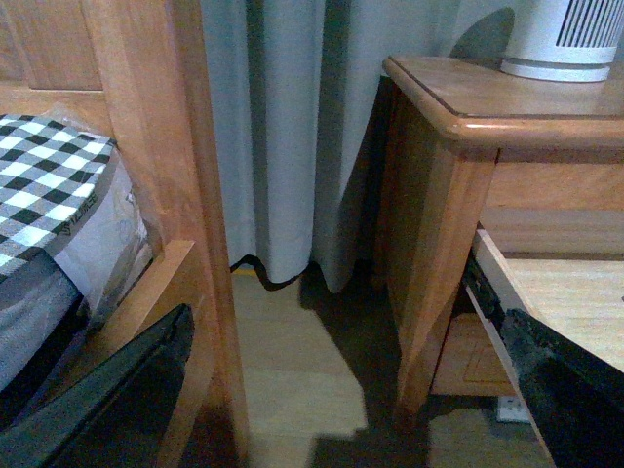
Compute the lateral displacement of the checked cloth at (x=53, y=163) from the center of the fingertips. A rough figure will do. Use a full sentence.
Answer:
Taken left-right from the claw, the checked cloth at (x=53, y=163) is located 0.18 m left.
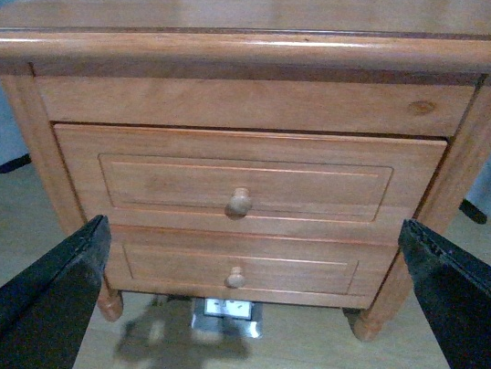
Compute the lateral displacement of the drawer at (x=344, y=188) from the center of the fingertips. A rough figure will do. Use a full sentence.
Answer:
Taken left-right from the claw, the drawer at (x=344, y=188) is located 0.12 m right.
